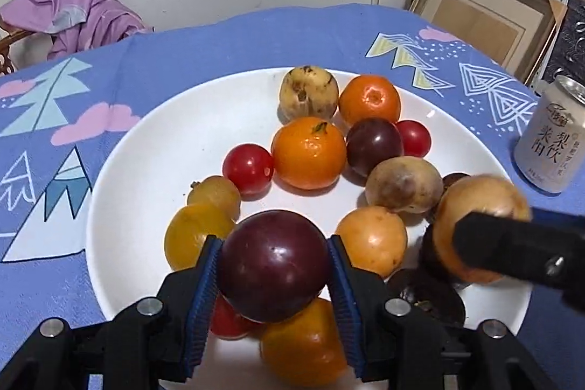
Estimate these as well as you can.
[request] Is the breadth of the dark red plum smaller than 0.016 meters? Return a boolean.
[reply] False
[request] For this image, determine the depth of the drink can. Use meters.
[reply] 0.189
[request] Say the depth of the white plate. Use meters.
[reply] 0.196
